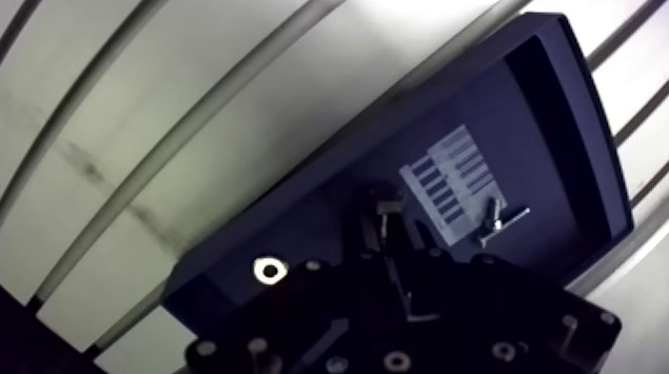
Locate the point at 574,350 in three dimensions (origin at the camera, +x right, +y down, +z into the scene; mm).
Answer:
(72, 48, 98)

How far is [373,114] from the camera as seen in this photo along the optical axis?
17.5cm

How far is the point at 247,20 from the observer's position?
15.0 cm

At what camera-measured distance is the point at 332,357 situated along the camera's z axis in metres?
0.094

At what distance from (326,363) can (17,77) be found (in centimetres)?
18.6

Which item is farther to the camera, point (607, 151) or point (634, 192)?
point (634, 192)

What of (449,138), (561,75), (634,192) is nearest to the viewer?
(561,75)

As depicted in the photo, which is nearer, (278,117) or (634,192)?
(278,117)

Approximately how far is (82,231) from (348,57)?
0.534 ft

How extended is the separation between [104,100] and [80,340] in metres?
0.160

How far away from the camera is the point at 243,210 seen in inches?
7.19

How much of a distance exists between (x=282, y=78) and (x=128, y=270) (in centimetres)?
12.8

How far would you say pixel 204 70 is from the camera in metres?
0.156

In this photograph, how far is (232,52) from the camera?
0.508ft

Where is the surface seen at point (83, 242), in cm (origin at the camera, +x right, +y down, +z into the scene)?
(-13.7, 3.1, 19.0)

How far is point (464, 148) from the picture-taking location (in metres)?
0.172

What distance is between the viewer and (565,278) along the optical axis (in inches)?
7.37
